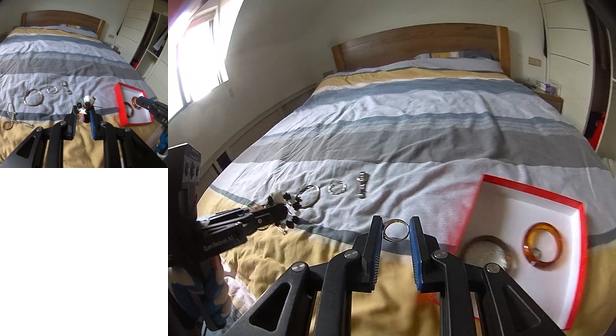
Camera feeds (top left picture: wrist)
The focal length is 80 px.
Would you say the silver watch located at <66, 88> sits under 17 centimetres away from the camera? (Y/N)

N

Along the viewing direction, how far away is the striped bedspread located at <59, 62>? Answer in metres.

It's about 0.409 metres away.

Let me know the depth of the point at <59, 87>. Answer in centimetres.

Approximately 29.0 centimetres.

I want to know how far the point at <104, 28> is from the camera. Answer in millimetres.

1518 millimetres or so.

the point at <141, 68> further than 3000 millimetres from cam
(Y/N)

N

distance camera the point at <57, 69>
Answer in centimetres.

35.8 centimetres from the camera.

